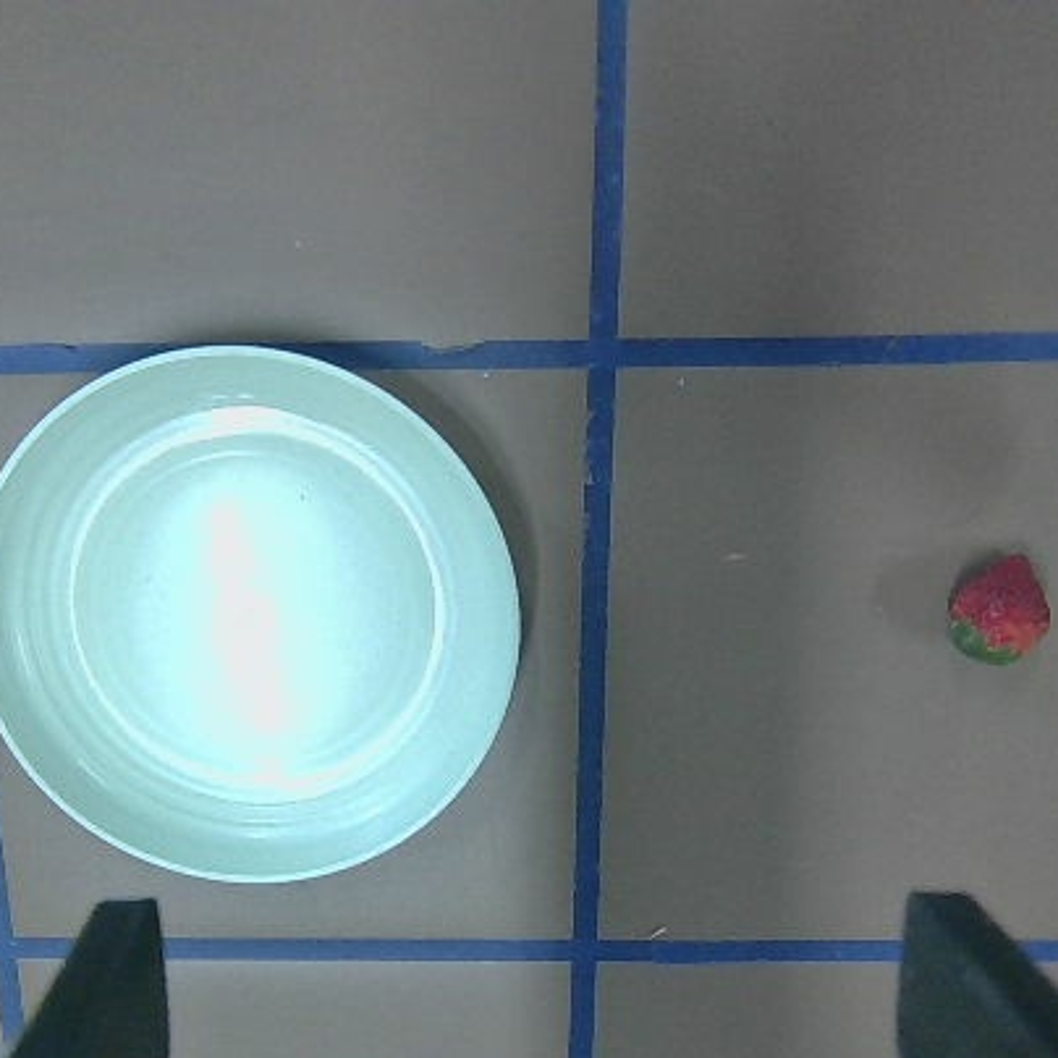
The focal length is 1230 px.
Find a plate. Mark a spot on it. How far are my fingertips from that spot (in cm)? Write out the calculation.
Where the fingertips would meet: at (530, 922), depth ≈ 15.9 cm
Plate: at (244, 603), depth ≈ 45.0 cm
Forward = object depth - fingertip depth = 45.0 - 15.9 = 29.1 cm
Right of the fingertips ≈ -8.4 cm
Down from the fingertips ≈ -4.6 cm
Total distance = √(forward² + right² + down²) = √(29.1² + (-8.4)² + (-4.6)²) = 30.6 cm
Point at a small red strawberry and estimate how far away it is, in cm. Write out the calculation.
Pixel: (1001, 614)
Opposite edges: (952, 638), (1043, 592)
Span in pixels = √((1043 - 952)² + (638 - 592)²) = 102 px
Real span ≈ 3.4 cm
Distance from the camera = focal length × real span / span in pixels = 1230 × 3.4 / 102 = 41.0 cm
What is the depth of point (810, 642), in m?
0.456
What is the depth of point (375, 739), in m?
0.460
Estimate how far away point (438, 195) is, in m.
0.415
